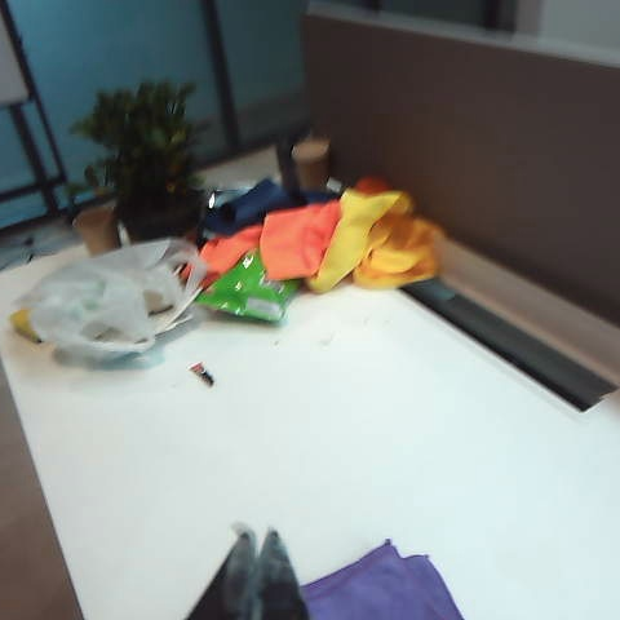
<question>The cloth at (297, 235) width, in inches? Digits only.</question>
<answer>5</answer>
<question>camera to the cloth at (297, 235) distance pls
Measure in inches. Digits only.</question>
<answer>37</answer>
